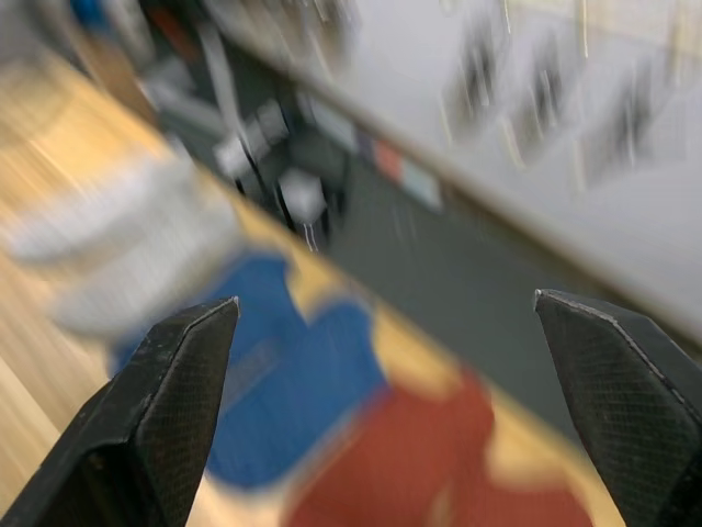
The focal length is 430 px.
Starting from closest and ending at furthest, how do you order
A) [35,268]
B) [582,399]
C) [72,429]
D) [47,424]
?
[72,429] → [582,399] → [47,424] → [35,268]

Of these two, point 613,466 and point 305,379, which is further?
point 305,379

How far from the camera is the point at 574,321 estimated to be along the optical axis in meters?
0.088

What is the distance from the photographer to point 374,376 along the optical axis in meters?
0.333

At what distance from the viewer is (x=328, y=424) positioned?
0.313 meters

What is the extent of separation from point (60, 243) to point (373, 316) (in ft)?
0.924

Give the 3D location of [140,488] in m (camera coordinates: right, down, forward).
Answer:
(-0.030, 0.032, 0.061)

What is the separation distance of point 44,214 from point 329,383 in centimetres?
30.0

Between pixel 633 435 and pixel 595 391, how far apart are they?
12 mm

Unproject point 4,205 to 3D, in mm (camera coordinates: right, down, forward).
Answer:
(-322, -52, 393)

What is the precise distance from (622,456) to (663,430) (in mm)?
12

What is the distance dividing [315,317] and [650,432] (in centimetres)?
30.0

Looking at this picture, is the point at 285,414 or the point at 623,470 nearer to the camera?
the point at 623,470

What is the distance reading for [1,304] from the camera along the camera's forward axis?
1.137ft

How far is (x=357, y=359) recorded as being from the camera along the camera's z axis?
0.339m

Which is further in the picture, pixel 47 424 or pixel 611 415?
pixel 47 424

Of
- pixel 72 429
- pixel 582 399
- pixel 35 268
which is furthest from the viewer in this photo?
pixel 35 268

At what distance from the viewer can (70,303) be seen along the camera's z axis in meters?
0.338

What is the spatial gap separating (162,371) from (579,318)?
7.8cm

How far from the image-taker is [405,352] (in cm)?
34.9

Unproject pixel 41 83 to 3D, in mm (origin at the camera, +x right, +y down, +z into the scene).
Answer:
(-358, -204, 487)

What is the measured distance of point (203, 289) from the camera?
1.179 ft

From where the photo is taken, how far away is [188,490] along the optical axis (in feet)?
0.238
